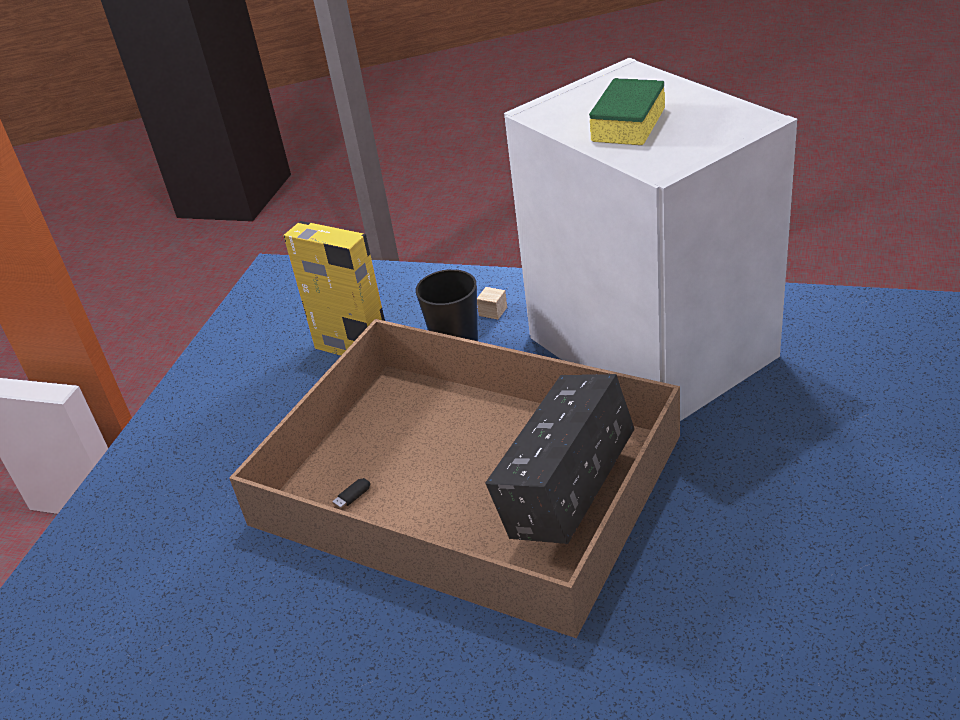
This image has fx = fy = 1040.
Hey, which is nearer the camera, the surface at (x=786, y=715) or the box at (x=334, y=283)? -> the surface at (x=786, y=715)
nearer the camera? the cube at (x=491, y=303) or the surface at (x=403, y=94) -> the cube at (x=491, y=303)
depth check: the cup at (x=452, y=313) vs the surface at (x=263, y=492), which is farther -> the cup at (x=452, y=313)
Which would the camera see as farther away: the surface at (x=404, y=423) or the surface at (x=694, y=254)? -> the surface at (x=404, y=423)
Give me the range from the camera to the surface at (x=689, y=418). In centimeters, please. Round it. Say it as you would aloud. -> one hundred twenty-one centimetres
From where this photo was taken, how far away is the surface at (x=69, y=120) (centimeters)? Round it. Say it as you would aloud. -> four hundred twenty-six centimetres
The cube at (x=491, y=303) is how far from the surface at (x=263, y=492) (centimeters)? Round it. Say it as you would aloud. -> forty-four centimetres
